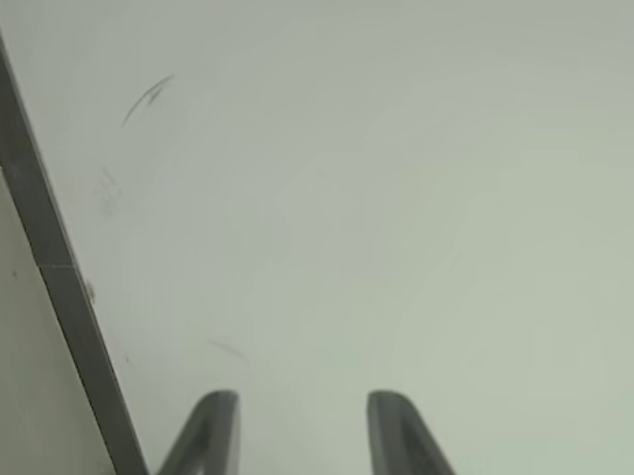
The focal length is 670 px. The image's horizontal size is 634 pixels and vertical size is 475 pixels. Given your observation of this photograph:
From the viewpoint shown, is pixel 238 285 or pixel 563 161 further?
pixel 238 285

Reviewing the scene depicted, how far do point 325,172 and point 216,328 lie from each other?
0.212 metres

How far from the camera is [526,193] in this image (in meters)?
0.563

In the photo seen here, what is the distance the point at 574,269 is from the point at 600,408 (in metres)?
0.153

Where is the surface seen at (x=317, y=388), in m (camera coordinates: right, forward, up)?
(0.001, 0.695, -0.160)

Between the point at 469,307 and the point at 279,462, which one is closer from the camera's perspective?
the point at 469,307

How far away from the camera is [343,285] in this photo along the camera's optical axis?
0.638m

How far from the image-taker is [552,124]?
1.764 ft

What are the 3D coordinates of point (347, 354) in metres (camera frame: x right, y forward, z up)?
(0.031, 0.668, -0.119)

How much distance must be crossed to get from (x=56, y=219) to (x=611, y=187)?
1.689 feet

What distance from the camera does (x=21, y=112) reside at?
2.081 feet

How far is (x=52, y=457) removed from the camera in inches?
28.23

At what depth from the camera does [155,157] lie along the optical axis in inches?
24.59

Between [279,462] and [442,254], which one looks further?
[279,462]

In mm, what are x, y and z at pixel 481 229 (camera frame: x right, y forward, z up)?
(142, 585, 5)

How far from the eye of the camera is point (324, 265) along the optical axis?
2.076ft

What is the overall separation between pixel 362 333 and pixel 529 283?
0.539ft

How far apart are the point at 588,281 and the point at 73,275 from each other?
1.662 feet

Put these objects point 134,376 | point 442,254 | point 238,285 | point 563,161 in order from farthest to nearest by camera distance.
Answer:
point 134,376, point 238,285, point 442,254, point 563,161

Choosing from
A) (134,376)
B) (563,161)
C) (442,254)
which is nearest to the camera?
(563,161)

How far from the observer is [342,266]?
2.067ft

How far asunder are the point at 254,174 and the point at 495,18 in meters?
0.234

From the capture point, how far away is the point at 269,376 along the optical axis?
27.71 inches
